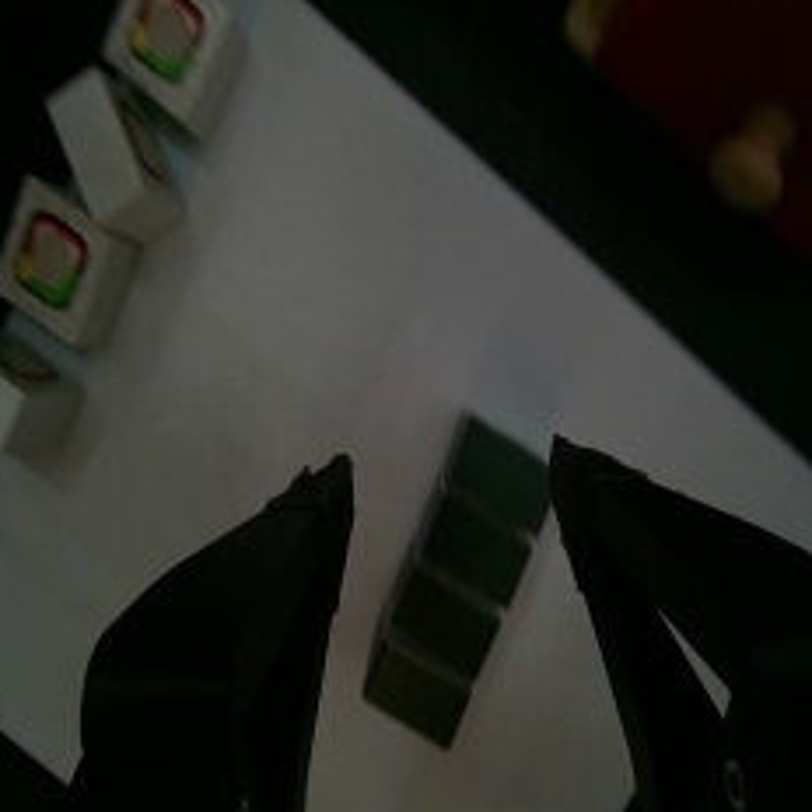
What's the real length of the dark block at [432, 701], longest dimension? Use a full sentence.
The longest visible dimension of the dark block at [432, 701] is 3.7cm.
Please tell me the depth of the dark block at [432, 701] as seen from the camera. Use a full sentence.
The image puts the dark block at [432, 701] at a depth of 21.3cm.
